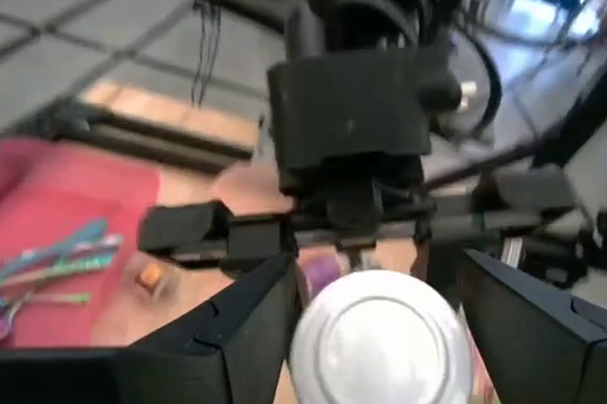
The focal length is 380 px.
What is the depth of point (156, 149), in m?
0.588
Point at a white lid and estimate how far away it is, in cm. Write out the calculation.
Position in the image: (379, 351)
Opposite edges: (295, 337), (466, 337)
Apparent size = 466 − 295 = 171 px
Actual size ≈ 4.2 cm
Depth = focal length × actual size ÷ apparent size = 380 × 4.2 ÷ 171 = 9.3 cm
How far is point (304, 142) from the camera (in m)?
0.119
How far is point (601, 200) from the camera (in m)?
2.807
